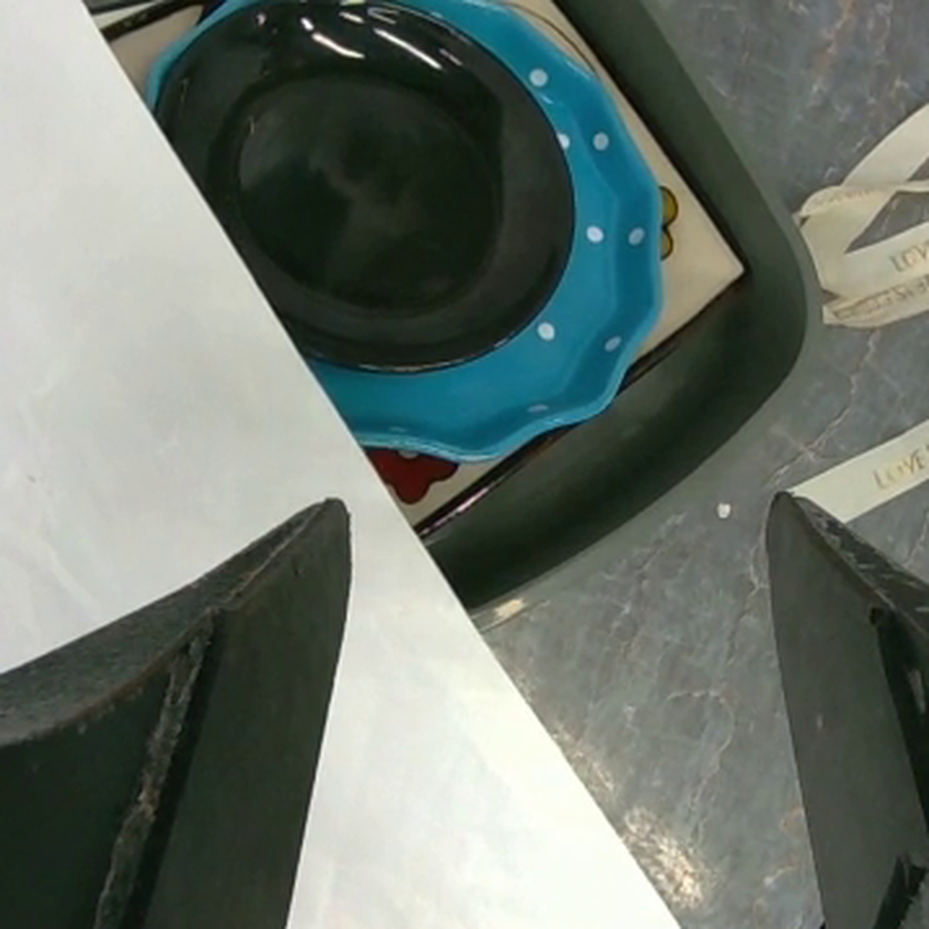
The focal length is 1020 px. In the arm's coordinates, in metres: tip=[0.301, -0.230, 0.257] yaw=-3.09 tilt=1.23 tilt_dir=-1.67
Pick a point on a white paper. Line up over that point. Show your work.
White paper: pixel (21, 399)
Spot straight below the gripper: (311, 647)
Error right in the picture ≈ -0.098 m
Error up in the picture ≈ 0.065 m
Picture right, in the arm's axes = (cos(yaw), sin(yaw)) = (cos(-3.09), sin(-3.09)) = (-0.999, -0.052)
Picture up, in the arm's axes = (-sin(yaw), cos(yaw)) = (0.052, -0.999)
Move = error right × picture right + error up × picture up = -0.098 × (-0.999, -0.052) + 0.065 × (0.052, -0.999) = (0.101, -0.060) m
New position = tip + move = (0.301, -0.230) + (0.101, -0.060) = (0.402, -0.290) m
Distance to move = √(0.101² + (-0.060)²) = 0.117 m
Lined up already (within 0.02 m)? 0.117 ≥ 0.02, so no
